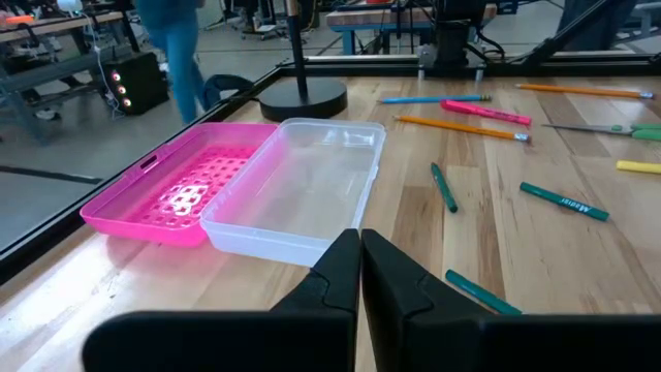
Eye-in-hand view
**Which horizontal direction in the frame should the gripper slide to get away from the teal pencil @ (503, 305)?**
Left.

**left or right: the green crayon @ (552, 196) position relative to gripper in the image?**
Right.

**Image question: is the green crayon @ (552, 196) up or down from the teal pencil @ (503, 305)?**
Up.

